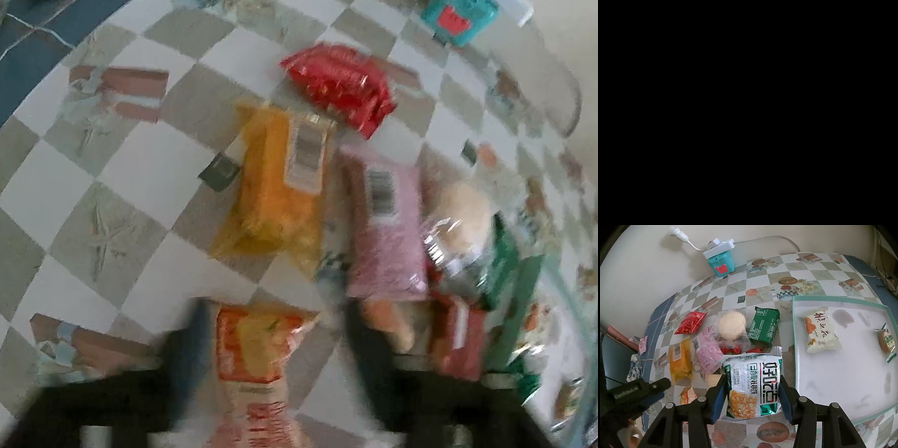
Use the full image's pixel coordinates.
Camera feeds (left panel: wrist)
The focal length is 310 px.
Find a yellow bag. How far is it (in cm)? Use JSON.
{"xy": [280, 187], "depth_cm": 16.5}
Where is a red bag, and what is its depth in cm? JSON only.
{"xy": [338, 86], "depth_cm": 21.3}
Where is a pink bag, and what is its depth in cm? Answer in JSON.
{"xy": [386, 227], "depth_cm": 18.4}
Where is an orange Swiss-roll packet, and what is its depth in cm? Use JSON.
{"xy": [258, 376], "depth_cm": 14.9}
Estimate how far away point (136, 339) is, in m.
0.17
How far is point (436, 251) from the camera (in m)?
0.20
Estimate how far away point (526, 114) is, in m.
0.32
